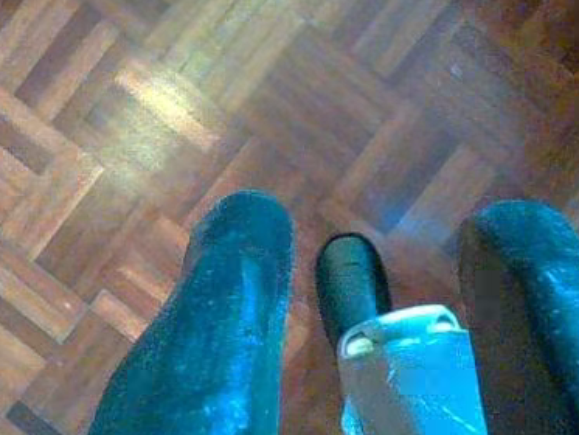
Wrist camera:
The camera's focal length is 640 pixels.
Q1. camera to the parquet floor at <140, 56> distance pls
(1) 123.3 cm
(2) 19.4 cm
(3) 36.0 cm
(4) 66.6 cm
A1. 4

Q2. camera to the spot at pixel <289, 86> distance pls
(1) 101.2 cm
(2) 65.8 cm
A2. 2

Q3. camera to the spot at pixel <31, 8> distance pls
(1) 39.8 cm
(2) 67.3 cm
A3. 2

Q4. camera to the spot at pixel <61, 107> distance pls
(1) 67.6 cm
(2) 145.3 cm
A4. 1

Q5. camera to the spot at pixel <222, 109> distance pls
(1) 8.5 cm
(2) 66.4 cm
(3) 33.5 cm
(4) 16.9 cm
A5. 2

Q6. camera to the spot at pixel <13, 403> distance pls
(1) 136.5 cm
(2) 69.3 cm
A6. 2

